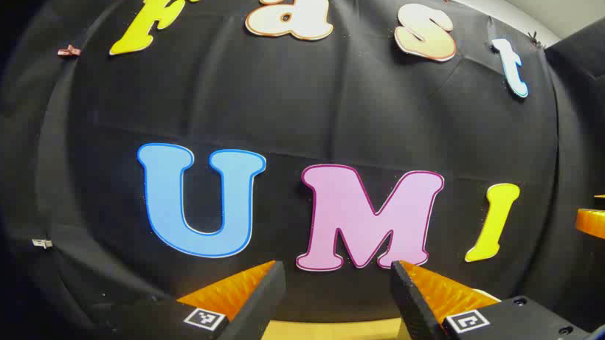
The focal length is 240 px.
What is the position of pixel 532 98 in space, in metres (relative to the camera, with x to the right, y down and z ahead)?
(0.653, -0.230, 0.403)

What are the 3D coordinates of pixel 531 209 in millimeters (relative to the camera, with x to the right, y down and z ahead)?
(703, 157, 465)

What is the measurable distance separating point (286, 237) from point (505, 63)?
78.8cm

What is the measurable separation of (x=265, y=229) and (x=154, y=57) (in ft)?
1.880

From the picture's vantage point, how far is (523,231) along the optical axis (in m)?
0.475

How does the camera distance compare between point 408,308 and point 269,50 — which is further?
point 269,50

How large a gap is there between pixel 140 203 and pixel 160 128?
0.687ft

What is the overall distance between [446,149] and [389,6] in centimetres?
46.0

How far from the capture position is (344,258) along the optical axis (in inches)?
19.81

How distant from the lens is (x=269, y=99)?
1.565 feet

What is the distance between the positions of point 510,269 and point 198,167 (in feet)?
3.243

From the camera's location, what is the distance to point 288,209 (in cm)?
50.0

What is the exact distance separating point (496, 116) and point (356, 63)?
0.395 m

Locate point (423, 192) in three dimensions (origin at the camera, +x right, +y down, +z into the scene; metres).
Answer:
(0.273, 0.062, 0.483)

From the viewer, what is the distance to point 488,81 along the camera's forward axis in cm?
43.9

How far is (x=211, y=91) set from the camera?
0.474 meters

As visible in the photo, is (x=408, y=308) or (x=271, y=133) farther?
(x=271, y=133)

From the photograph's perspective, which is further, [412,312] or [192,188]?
[192,188]

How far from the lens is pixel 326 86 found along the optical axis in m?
0.467

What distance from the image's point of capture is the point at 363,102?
46.9cm

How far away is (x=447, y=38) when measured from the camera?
43.9 centimetres
